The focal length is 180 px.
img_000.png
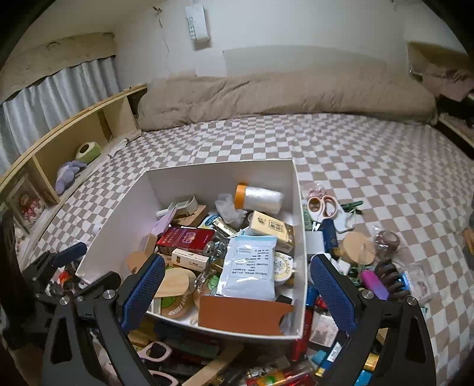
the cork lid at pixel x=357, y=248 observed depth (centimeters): 24.1
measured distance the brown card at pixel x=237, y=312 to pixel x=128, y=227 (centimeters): 25.9
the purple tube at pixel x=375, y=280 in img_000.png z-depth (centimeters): 17.6
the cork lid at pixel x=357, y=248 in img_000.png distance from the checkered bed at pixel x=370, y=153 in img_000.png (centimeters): 40.8
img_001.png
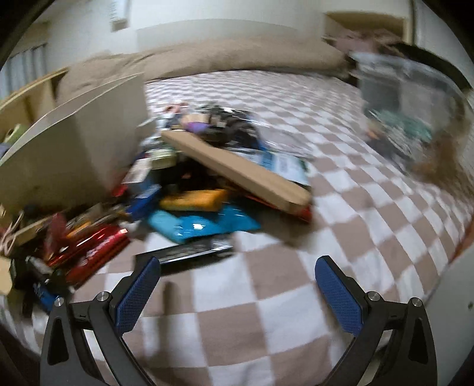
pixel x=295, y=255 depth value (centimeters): 12.7
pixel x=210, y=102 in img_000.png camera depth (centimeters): 87.5
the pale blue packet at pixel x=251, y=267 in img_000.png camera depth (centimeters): 21.7
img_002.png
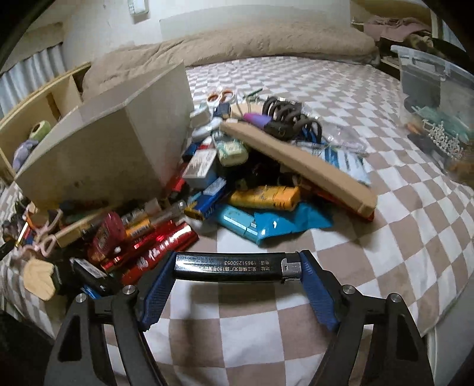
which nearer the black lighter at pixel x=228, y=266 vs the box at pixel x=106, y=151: black lighter
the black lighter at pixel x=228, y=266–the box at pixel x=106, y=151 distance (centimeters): 15.1
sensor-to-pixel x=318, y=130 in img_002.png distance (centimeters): 17.4
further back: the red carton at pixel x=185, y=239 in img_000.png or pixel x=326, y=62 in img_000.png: pixel x=326, y=62 in img_000.png
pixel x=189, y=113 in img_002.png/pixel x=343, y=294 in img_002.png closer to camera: pixel x=343, y=294 in img_002.png
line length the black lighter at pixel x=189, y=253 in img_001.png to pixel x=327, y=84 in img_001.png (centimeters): 99.3
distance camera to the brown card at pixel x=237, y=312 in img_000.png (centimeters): 17.4
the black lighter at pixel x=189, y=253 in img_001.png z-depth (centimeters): 12.6
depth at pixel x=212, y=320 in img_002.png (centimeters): 10.7
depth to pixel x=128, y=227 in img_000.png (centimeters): 30.6
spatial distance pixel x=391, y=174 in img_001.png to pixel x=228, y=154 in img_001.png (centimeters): 25.7
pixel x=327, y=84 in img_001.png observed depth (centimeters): 70.8
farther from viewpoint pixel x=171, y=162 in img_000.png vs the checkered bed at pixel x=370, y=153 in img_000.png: pixel x=171, y=162 in img_000.png
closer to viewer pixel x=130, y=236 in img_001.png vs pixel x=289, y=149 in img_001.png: pixel x=130, y=236 in img_001.png
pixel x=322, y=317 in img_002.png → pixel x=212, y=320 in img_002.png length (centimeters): 7.4
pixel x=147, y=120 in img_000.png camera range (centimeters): 91.0
